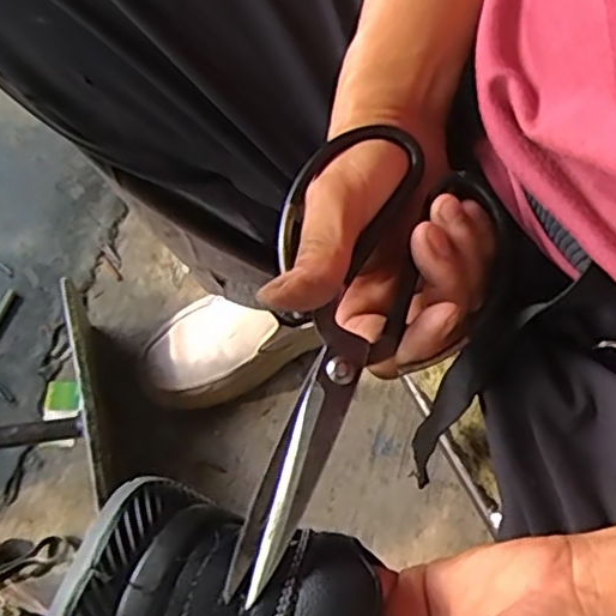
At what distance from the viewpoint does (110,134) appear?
1.415ft

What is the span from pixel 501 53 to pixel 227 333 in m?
0.422

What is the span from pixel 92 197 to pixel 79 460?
0.929 feet

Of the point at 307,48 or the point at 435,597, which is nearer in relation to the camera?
the point at 435,597

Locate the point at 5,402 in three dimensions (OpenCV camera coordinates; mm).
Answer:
(-283, 89, 724)

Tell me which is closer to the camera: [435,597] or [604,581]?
[604,581]

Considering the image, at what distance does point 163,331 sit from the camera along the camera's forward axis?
2.350 ft

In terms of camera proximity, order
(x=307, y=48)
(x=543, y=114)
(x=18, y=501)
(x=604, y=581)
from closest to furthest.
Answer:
1. (x=604, y=581)
2. (x=543, y=114)
3. (x=307, y=48)
4. (x=18, y=501)

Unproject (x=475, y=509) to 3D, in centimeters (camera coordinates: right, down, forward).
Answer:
(15.3, 18.3, 65.8)

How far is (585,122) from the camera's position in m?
0.271

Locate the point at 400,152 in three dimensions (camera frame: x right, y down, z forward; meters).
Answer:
(0.042, -0.069, 0.325)

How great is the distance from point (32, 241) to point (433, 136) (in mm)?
544

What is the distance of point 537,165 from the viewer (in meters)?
0.295

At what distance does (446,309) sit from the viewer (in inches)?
11.54

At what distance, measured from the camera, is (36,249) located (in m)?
0.777

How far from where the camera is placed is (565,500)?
311 millimetres

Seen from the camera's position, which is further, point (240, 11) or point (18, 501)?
point (18, 501)

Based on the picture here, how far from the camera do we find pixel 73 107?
41.3cm

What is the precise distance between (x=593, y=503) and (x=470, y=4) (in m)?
0.241

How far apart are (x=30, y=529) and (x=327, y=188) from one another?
50.7 cm

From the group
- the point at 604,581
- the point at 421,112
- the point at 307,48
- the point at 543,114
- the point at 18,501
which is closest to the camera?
the point at 604,581

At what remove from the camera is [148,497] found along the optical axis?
1.003ft

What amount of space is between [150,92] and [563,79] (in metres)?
0.222
